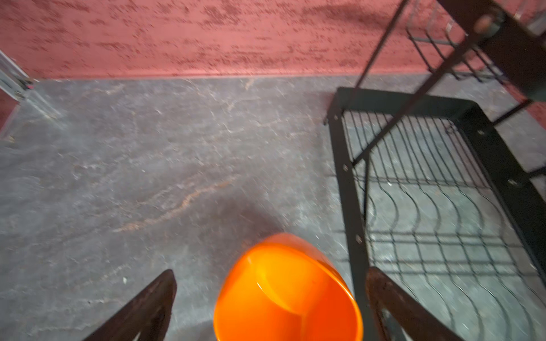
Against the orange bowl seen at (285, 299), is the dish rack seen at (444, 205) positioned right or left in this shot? right
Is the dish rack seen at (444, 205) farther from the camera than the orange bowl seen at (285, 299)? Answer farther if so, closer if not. farther
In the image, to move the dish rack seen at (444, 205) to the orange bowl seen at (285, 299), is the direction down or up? down
